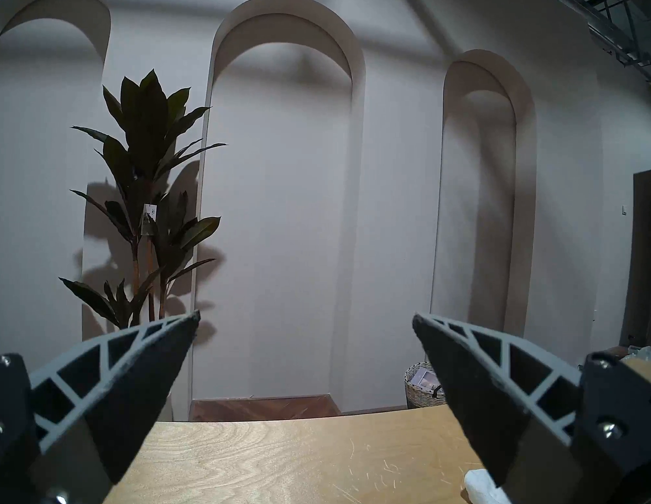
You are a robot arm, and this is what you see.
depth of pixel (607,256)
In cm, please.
approx. 271.7 centimetres

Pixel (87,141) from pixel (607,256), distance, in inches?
approx. 163.9 inches

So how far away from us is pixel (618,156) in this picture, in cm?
approx. 272.3 centimetres

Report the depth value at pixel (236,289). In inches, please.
approx. 67.6 inches

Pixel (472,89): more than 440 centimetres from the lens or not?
no

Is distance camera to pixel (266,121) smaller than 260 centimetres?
yes

